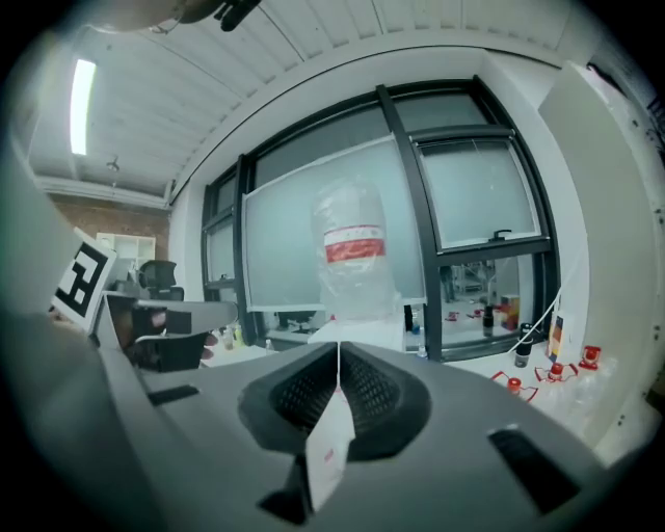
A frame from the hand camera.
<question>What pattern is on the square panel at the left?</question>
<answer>A black and white blocky marker pattern</answer>
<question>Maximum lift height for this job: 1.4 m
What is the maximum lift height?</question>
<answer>1.4 m</answer>
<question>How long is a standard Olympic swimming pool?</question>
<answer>50 metres</answer>
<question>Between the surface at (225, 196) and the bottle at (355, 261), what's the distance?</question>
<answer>Roughly 225.2 cm.</answer>
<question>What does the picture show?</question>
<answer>A fisheye view from a gripper holding a white tag or card, with a clear plastic-wrapped object with a red and white band in front of dark-framed windows.</answer>
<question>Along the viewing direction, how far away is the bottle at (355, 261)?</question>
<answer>The bottle at (355, 261) sits about 44.5 cm away.</answer>
